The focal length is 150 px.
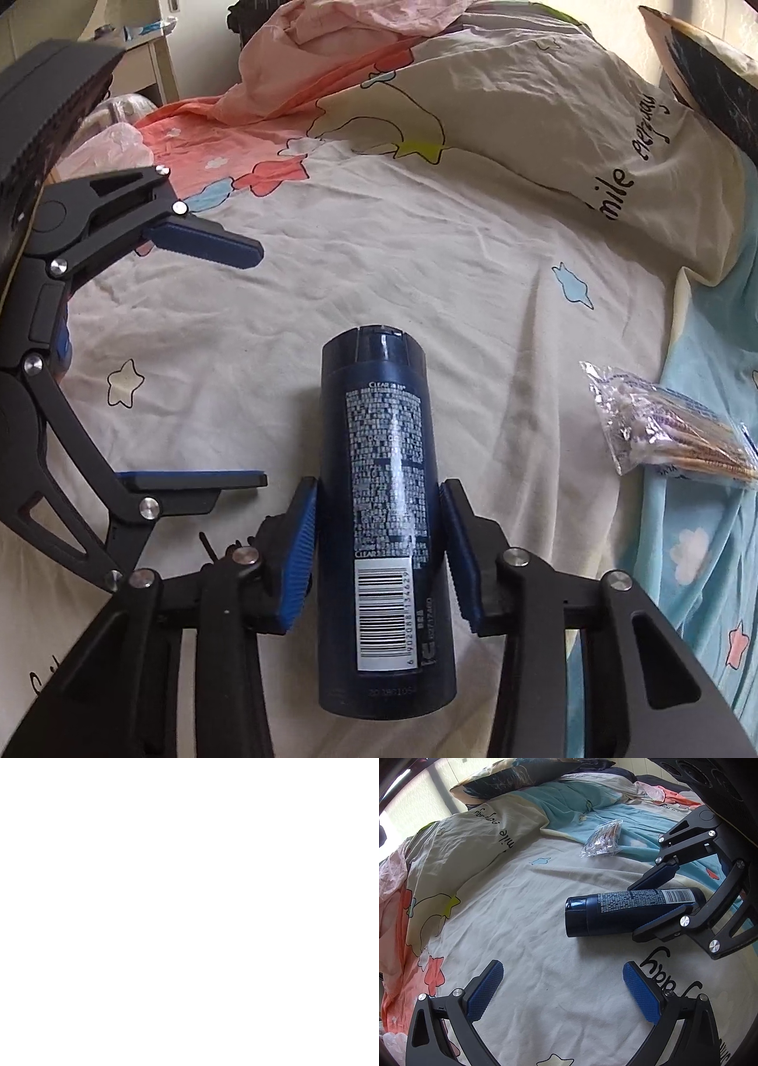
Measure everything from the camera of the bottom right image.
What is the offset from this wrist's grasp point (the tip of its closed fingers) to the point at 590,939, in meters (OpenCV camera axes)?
(0.027, -0.017, 0.004)

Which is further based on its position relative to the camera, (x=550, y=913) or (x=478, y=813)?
(x=478, y=813)

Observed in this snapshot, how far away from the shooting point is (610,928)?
4.42 inches

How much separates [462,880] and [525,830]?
0.169 m

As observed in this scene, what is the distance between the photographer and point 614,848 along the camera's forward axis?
0.174 metres

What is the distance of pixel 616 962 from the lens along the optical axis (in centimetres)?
11.7

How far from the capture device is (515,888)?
0.206m

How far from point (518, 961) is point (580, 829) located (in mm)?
274

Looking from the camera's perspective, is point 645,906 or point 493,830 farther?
point 493,830

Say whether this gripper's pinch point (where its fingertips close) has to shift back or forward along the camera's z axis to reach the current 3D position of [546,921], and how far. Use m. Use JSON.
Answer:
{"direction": "forward", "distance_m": 0.028}

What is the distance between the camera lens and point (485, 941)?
0.549 feet

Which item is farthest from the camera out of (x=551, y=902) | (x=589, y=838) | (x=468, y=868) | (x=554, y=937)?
(x=468, y=868)

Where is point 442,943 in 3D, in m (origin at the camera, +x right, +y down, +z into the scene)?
(-0.213, 0.042, 0.191)

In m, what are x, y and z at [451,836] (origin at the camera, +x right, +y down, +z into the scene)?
(-0.233, -0.176, 0.199)

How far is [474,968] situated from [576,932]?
5.27 inches

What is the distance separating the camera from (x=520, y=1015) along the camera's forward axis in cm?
11.1

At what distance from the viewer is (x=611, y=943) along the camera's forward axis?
127mm

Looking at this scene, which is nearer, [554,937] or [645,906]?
[645,906]

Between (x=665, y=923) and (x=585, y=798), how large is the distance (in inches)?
16.60

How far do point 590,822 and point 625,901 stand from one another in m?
0.260

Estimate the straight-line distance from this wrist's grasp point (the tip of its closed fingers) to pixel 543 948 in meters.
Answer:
0.023

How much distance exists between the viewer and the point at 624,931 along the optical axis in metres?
0.113

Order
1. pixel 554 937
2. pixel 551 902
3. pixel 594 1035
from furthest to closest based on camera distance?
1. pixel 551 902
2. pixel 554 937
3. pixel 594 1035

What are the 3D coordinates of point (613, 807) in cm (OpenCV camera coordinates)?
(14.7, -32.7, 30.9)

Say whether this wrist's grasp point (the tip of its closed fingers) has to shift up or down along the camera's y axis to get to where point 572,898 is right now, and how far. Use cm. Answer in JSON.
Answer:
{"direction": "up", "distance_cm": 5.4}

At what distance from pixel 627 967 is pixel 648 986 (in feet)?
0.099

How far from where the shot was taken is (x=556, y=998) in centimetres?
11.4
